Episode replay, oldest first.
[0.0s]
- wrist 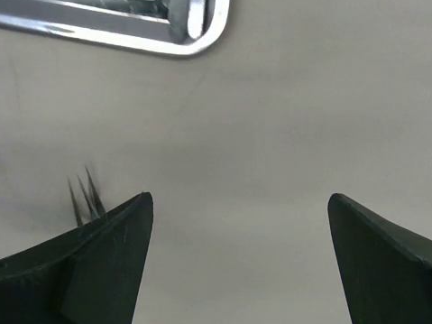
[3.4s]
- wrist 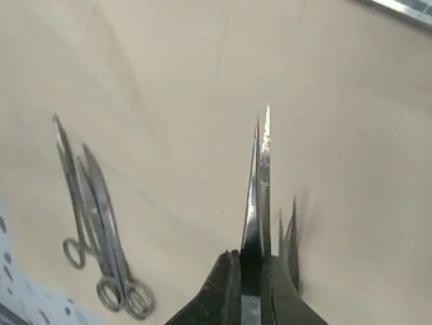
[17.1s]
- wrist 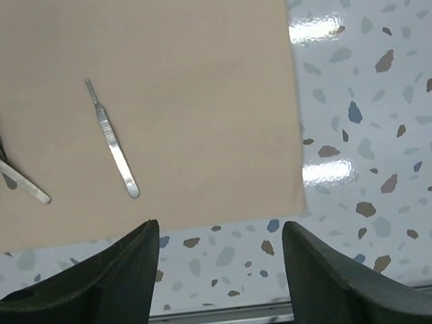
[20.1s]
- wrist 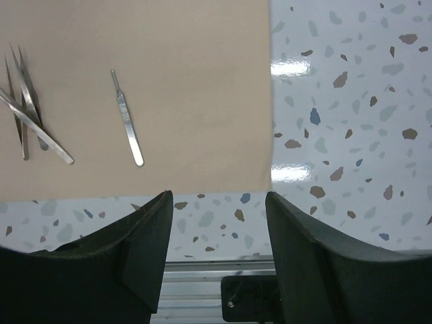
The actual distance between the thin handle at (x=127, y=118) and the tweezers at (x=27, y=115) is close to 12.6 centimeters.
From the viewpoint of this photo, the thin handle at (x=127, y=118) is 34.2 centimeters away.
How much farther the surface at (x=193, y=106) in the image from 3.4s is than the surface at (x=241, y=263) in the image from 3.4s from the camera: 13.9 centimeters.
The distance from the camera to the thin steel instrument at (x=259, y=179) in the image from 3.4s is 14.7 centimeters.
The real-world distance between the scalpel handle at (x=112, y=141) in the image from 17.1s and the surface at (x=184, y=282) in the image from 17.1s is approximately 17.2 centimeters.
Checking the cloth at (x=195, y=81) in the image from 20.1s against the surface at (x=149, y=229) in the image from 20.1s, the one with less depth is the surface at (x=149, y=229) in the image from 20.1s.
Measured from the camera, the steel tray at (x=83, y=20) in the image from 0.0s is 25.4 centimeters away.
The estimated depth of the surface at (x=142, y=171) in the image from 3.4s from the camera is 32.1 centimeters.
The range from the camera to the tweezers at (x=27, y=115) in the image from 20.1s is 33.4 centimeters.
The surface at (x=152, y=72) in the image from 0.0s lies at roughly 25.9 centimeters from the camera.
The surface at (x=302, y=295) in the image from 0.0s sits 31.5 centimeters from the camera.
